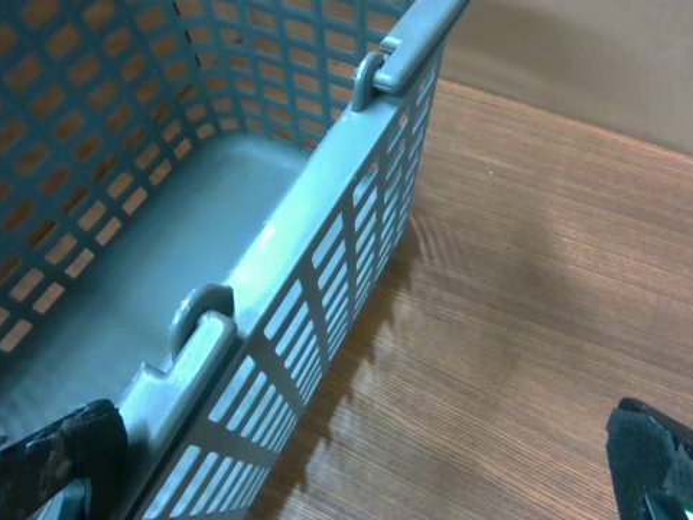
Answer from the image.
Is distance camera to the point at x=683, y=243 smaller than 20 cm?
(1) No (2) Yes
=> (1)
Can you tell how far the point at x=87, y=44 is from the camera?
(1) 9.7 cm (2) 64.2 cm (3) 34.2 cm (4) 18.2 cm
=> (3)
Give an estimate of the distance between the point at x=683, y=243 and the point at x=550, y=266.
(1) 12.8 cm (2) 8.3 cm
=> (1)
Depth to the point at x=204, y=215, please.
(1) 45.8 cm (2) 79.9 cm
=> (1)
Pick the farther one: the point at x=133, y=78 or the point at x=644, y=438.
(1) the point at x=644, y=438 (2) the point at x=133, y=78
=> (2)
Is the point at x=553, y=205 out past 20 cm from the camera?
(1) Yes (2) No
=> (1)
